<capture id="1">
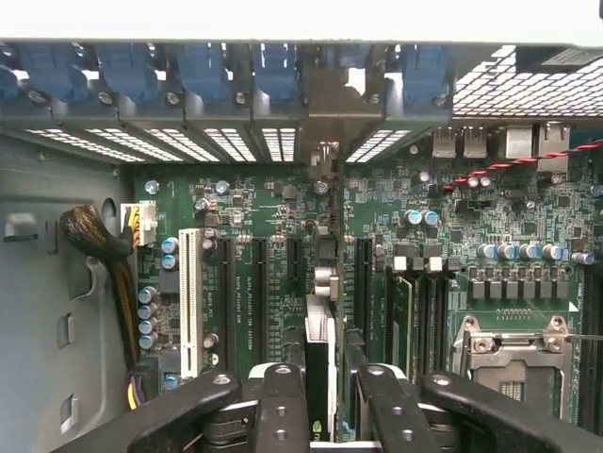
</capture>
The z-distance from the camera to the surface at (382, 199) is 9 inches.
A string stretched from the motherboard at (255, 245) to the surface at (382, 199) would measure 3 inches.
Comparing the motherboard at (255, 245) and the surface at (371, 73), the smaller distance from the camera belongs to the surface at (371, 73).
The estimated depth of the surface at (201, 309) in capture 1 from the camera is 9 inches.
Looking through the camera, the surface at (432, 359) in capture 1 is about 9 inches away.
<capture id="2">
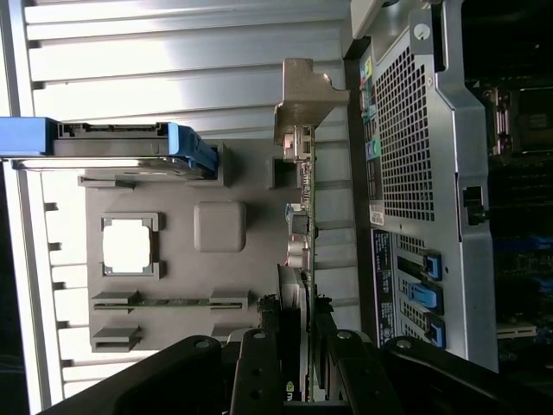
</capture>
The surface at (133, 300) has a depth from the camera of 13 inches.
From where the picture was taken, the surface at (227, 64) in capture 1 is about 4 inches away.
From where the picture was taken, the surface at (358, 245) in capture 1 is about 9 inches away.
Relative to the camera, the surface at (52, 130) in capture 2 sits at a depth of 7 inches.
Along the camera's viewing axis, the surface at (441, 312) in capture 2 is 8 inches out.
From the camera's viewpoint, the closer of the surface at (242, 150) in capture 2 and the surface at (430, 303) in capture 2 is the surface at (430, 303) in capture 2.
